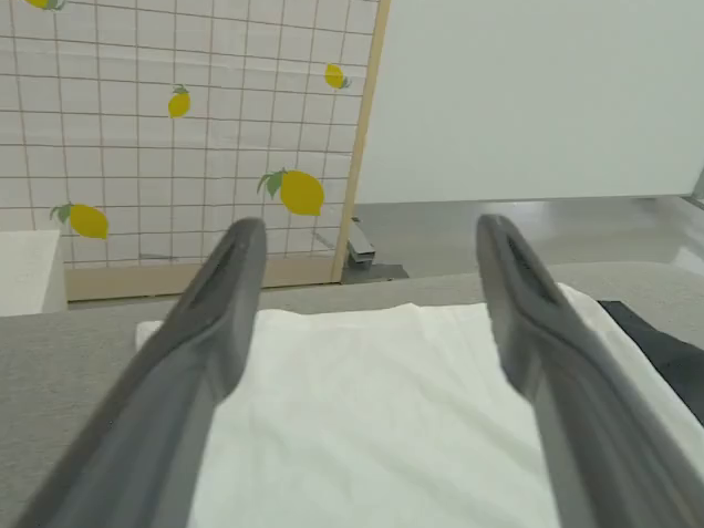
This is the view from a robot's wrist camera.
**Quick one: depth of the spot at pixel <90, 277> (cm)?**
The camera is 90.8cm from the spot at pixel <90, 277>.

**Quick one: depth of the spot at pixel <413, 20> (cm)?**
The camera is 99.1cm from the spot at pixel <413, 20>.

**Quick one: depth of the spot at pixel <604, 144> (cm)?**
The camera is 134.5cm from the spot at pixel <604, 144>.

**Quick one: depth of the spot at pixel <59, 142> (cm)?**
The camera is 76.1cm from the spot at pixel <59, 142>.

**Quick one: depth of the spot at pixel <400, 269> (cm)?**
The camera is 118.5cm from the spot at pixel <400, 269>.

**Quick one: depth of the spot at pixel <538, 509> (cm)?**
The camera is 31.2cm from the spot at pixel <538, 509>.

